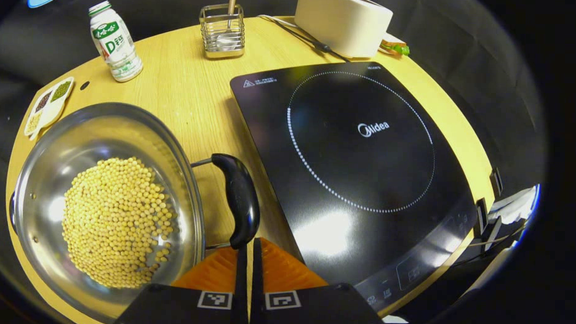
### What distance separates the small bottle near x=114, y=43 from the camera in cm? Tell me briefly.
About 16.3 cm.

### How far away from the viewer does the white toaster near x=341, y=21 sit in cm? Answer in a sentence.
That's 27.0 cm.

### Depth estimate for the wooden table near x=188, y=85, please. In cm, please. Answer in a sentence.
It's roughly 26.2 cm from the lens.

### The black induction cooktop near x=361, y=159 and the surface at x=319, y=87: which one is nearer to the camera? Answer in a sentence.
The closer one is the black induction cooktop near x=361, y=159.

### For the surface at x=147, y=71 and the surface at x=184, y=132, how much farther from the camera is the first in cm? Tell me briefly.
About 4.2 cm further away.

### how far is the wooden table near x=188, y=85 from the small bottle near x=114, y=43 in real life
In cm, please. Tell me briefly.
17.0 cm

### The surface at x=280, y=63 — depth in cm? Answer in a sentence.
The depth is 31.6 cm.

